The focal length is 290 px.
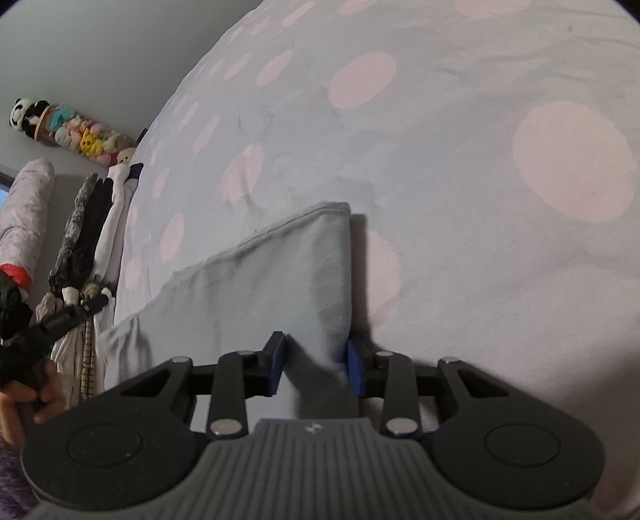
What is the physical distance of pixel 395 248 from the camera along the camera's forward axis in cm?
15.6

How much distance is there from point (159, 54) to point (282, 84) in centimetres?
166.8

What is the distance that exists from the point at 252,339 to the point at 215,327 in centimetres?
3.9

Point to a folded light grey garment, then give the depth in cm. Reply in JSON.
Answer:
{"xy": [276, 276], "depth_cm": 16.3}

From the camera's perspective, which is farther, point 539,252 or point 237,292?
point 237,292

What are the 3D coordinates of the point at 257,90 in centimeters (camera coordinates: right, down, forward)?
(-7.9, -23.6, 34.3)

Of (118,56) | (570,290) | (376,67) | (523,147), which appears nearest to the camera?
(570,290)

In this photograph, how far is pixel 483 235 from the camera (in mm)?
126

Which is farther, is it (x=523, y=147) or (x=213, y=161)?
(x=213, y=161)

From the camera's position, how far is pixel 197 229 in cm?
31.7

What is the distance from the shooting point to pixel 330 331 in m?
0.133

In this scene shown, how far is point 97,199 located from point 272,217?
23.15 inches

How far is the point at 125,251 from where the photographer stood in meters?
0.514

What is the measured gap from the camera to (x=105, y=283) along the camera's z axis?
488 millimetres

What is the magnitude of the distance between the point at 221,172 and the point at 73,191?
77.27 inches

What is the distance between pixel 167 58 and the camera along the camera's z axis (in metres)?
1.282

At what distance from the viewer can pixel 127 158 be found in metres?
1.703

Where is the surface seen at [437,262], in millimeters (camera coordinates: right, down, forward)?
(60, -2, 138)
